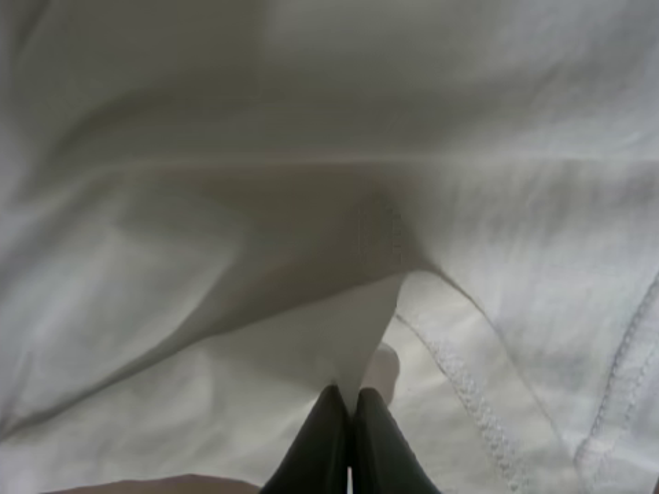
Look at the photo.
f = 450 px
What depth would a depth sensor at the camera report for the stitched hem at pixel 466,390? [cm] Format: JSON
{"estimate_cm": 11.7}
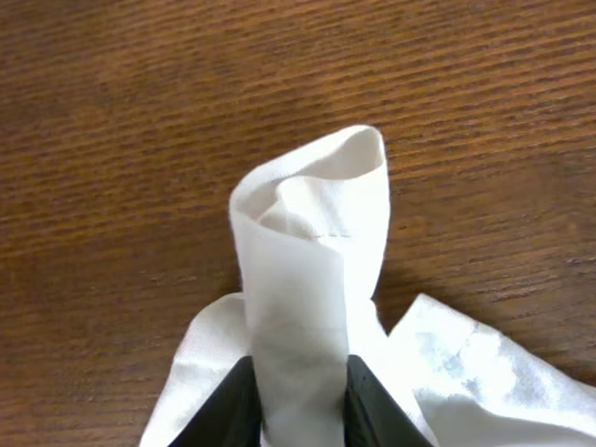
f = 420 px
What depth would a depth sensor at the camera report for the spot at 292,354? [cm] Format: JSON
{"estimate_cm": 8.3}
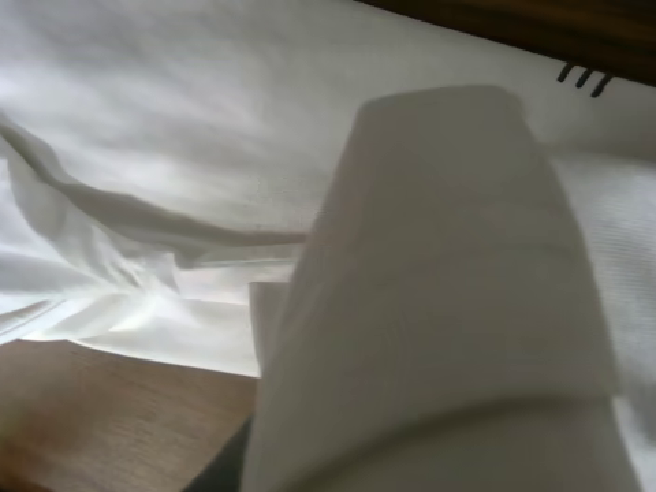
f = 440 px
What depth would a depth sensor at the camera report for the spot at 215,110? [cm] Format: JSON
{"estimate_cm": 16.3}
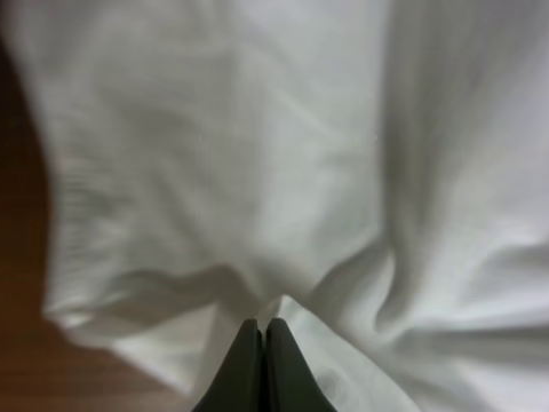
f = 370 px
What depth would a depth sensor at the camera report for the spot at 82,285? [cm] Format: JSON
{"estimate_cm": 16.9}
